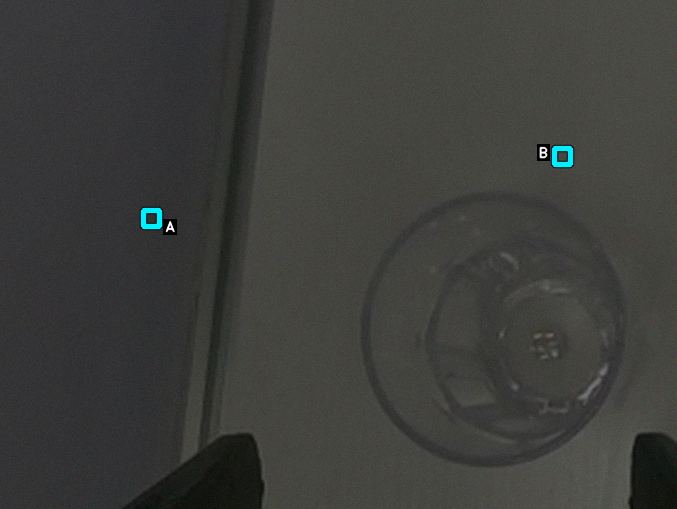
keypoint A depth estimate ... 46.8 centimeters
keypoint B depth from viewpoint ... 37.9 centimeters
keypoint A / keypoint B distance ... 19.8 centimeters
